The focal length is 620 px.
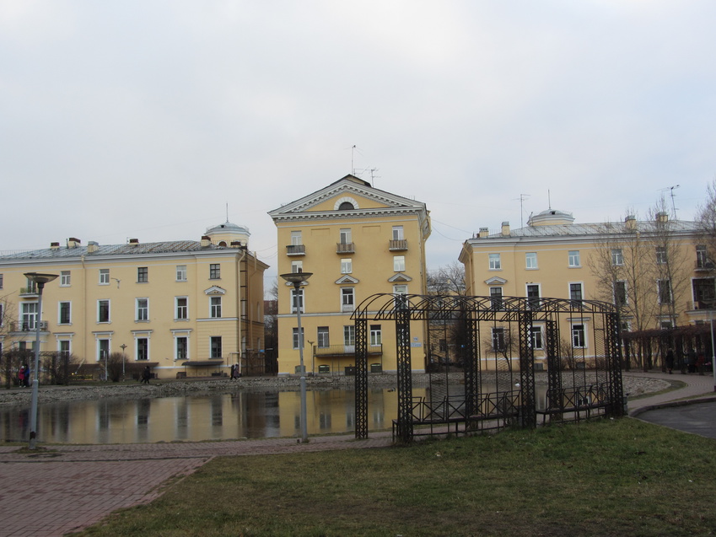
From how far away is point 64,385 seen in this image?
136 ft

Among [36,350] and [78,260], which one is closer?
[36,350]

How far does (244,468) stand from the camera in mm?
10538

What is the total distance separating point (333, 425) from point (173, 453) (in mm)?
6658

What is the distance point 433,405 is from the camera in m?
13.5

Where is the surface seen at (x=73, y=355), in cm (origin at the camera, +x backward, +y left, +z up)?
(-5230, 2407, -736)

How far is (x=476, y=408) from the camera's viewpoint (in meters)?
13.7

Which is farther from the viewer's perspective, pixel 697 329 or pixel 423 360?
pixel 423 360

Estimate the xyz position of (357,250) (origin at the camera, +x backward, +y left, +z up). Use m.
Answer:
(-51.72, 0.07, 1.48)

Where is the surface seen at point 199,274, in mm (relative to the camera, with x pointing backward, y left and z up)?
(-54115, 13895, -519)

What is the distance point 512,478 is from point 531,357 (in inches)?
233

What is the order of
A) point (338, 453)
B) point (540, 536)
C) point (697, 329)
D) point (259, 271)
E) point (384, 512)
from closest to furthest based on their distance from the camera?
point (540, 536) → point (384, 512) → point (338, 453) → point (697, 329) → point (259, 271)

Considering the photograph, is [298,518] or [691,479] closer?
[298,518]

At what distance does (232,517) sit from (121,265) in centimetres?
5174

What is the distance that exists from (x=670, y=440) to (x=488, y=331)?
34020 millimetres

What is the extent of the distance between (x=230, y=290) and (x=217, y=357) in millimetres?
5810

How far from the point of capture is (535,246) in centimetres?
5270

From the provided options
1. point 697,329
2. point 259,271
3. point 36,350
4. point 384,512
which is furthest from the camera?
point 259,271

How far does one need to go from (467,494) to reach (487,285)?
45715 millimetres

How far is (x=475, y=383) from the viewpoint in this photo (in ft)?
46.4

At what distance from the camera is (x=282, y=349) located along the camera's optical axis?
51.7 metres

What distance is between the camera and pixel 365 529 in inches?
254

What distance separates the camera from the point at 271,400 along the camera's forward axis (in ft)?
99.6
